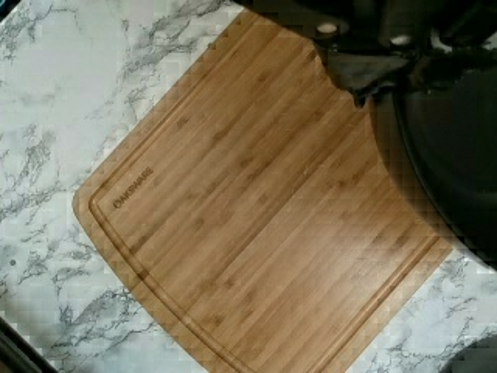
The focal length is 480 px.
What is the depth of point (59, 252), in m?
0.476
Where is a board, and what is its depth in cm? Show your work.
Location: (250, 216)
Edge pixels: (153, 111), (384, 322)
Apparent size = √((384 - 153)² + (322 - 111)²) = 313 px
True size ≈ 29.4 cm
Depth = focal length × true size / apparent size = 480 × 29.4 / 313 = 45.1 cm
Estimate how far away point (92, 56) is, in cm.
50.3
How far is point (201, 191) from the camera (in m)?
0.450
